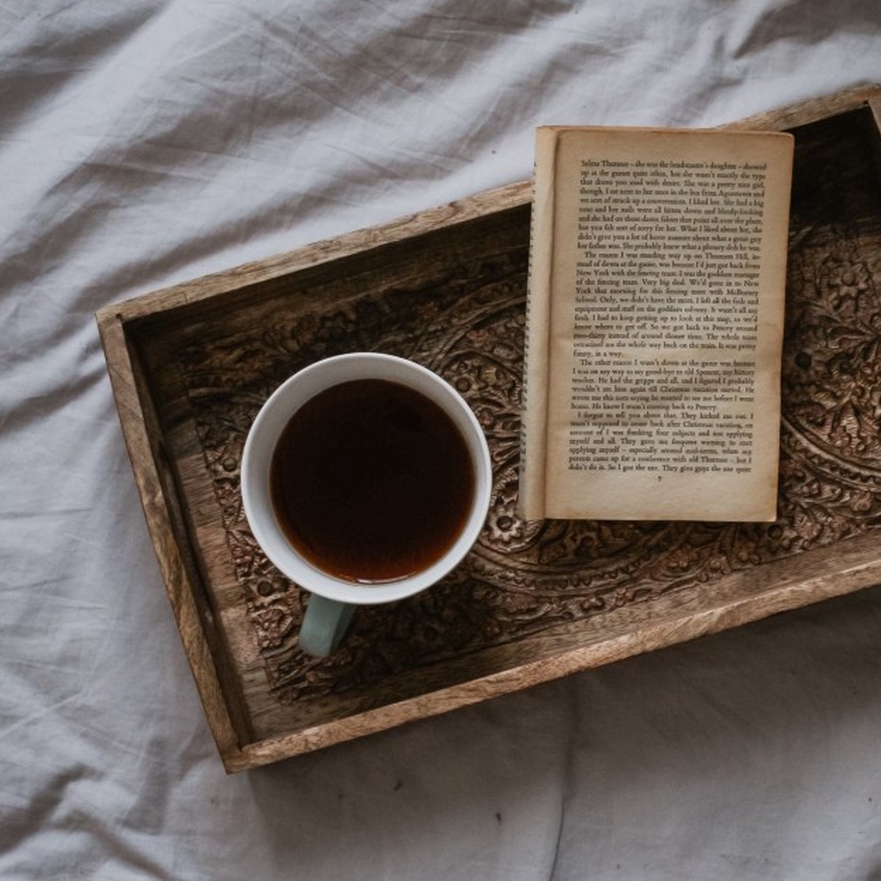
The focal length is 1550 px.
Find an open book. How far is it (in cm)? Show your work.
Pixel: (654, 324)
Edges: (643, 519), (668, 130)
Apparent span = √((668 − 643)² + (519 − 130)²) = 390 px
Physical span ≈ 18.1 cm
Distance from the camera = focal length × physical span ÷ apparent span = 1550 × 18.1 ÷ 390 = 71.9 cm
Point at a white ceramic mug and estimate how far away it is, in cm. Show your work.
Pixel: (276, 541)
Edges: (313, 654), (386, 355)
Apparent span = √((386 − 313)² + (654 − 355)²) = 308 px
Physical span ≈ 13.4 cm
Distance from the camera = focal length × physical span ÷ apparent span = 1550 × 13.4 ÷ 308 = 67.4 cm
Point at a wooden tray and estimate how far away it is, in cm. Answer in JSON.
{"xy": [556, 580], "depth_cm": 71.9}
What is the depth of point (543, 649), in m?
0.71
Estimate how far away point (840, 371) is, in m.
0.73
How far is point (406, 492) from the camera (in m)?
0.71
